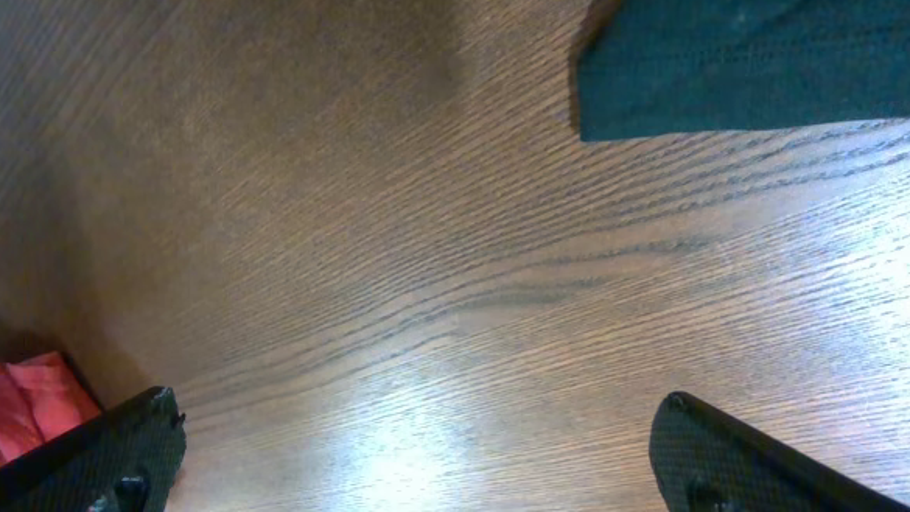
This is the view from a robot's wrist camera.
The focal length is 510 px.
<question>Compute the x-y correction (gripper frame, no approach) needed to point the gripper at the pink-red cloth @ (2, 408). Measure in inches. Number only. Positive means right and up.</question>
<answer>(-10.0, -6.1)</answer>
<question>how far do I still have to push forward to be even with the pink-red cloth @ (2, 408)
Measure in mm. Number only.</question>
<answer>159</answer>
